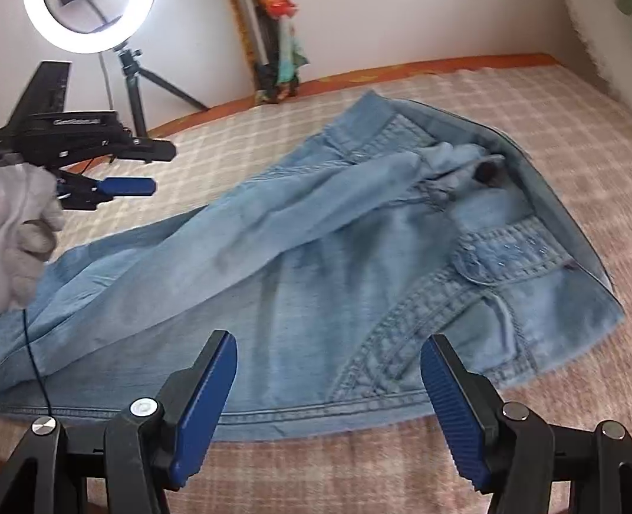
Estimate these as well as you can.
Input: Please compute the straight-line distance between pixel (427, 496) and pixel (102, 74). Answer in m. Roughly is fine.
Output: 0.81 metres
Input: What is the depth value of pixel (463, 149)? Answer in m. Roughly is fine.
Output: 0.30 metres
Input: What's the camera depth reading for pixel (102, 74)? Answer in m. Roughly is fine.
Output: 0.57 metres
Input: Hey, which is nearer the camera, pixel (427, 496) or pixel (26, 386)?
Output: Pixel (427, 496)
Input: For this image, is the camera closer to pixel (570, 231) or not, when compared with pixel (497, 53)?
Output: Yes
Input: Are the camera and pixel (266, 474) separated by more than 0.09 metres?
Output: Yes
